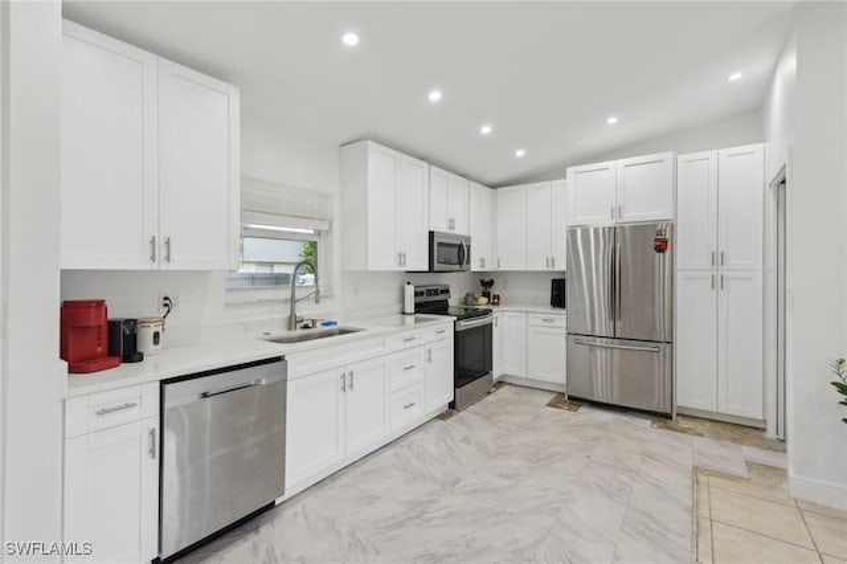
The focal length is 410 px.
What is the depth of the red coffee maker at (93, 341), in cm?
176.5
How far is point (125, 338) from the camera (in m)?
1.935
